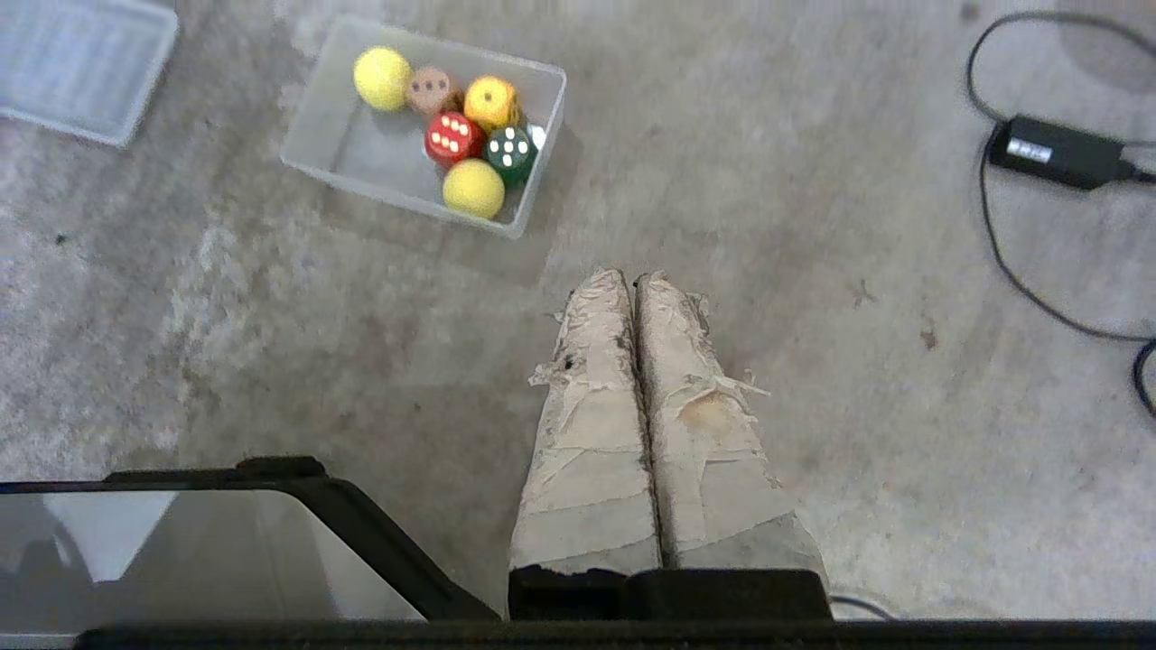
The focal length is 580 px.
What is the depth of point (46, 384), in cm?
66.1
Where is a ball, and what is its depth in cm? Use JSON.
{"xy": [383, 78], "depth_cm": 62.7}
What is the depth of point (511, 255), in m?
0.65
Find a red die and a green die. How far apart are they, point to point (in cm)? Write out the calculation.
Red die: at (450, 136), depth ≈ 61.7 cm
Green die: at (510, 154), depth ≈ 60.9 cm
Gap across the image ≈ 6.9 cm
Depth gap = 61.7 − 60.9 = 0.8 cm
Total distance = √(gap across the image² + depth gap²) = √(6.9² + 0.8²) = 6.9 cm
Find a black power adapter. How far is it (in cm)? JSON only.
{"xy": [1054, 153], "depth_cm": 59.8}
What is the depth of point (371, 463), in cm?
62.6
